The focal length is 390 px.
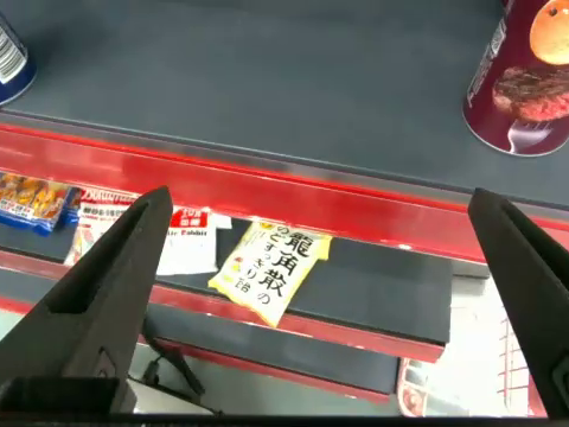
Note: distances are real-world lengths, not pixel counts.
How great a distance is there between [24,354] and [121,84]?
24.4 cm

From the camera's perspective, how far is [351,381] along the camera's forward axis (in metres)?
0.925

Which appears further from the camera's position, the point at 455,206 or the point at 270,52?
the point at 270,52

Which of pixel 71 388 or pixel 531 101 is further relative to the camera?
pixel 531 101

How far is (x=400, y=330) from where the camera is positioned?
588mm

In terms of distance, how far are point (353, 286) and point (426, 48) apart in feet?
1.372

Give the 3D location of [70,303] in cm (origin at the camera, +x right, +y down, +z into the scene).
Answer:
(-4.4, 1.8, 7.9)

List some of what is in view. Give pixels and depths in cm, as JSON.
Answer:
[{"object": "yellow packet", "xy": [272, 267], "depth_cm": 61.9}]

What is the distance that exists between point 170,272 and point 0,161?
1.266ft

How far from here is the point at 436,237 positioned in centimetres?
23.4

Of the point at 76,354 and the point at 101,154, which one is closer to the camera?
the point at 76,354

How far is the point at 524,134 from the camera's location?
0.215 metres

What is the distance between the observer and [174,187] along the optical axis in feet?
0.839

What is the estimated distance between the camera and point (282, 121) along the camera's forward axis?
246 millimetres

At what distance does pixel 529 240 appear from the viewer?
0.312 ft

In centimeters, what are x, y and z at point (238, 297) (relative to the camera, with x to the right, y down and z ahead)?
(-7.1, 13.1, 60.4)

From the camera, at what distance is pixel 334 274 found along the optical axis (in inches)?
24.89
